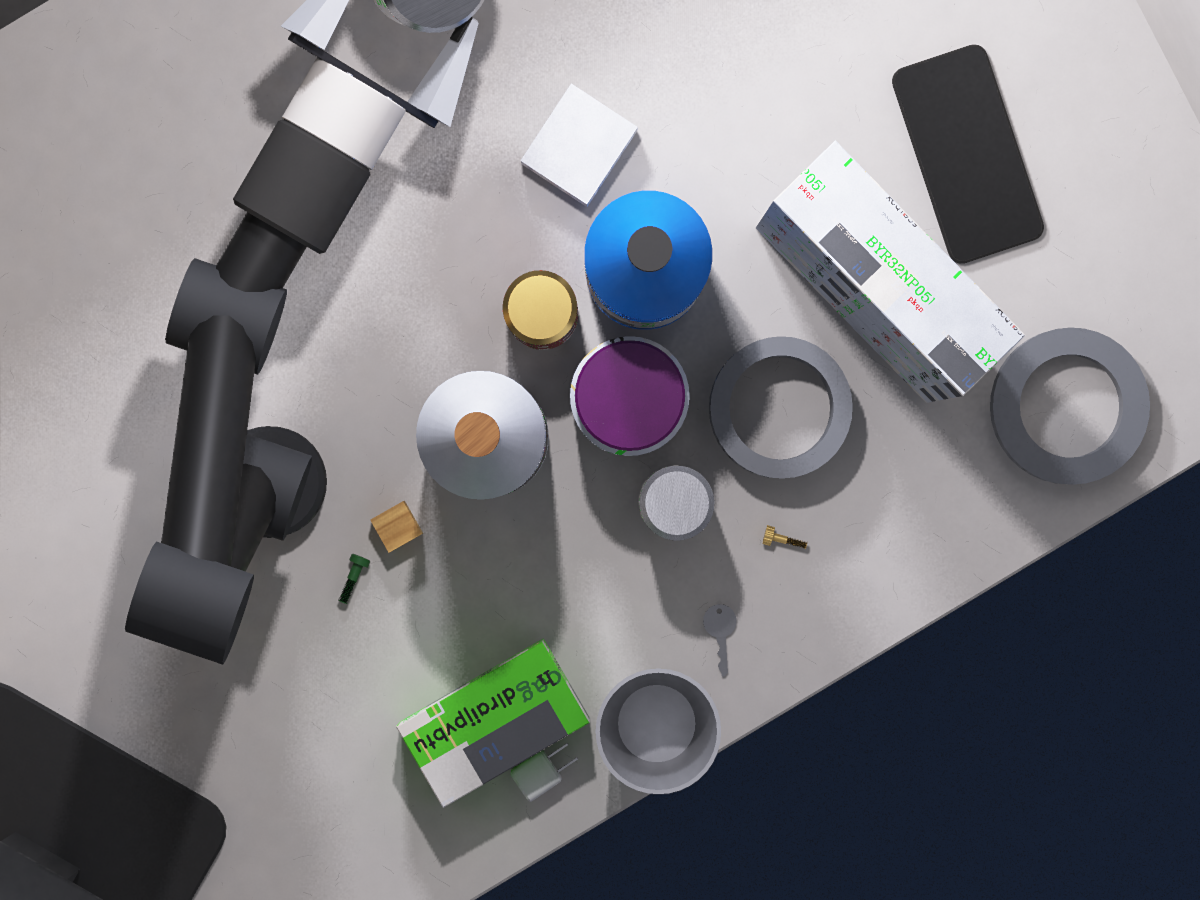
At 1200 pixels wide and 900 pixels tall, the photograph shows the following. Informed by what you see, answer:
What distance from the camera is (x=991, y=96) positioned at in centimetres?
304.4

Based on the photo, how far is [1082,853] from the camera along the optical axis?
12.938 feet

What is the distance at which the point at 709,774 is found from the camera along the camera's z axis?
12.939ft

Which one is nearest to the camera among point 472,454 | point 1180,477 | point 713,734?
point 472,454

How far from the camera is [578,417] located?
9.563 feet

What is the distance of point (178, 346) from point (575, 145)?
35.1cm

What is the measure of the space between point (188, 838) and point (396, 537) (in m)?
0.271

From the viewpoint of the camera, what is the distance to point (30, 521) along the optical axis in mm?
3051

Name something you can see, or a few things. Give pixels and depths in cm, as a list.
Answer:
- key (720,630): 304.7 cm
- phone (967,154): 304.4 cm

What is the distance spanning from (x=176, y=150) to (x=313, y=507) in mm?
286

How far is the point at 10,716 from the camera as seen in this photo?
3.041 m

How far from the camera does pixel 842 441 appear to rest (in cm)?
300.3

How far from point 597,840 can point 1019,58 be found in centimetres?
115.5

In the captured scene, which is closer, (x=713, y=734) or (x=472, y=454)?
(x=472, y=454)

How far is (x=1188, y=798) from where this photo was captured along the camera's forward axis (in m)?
3.944

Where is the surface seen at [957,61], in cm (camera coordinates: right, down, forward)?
(26.4, -28.7, 304.4)

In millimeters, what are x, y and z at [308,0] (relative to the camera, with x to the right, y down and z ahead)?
(-201, -310, 2845)

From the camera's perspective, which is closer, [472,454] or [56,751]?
[472,454]
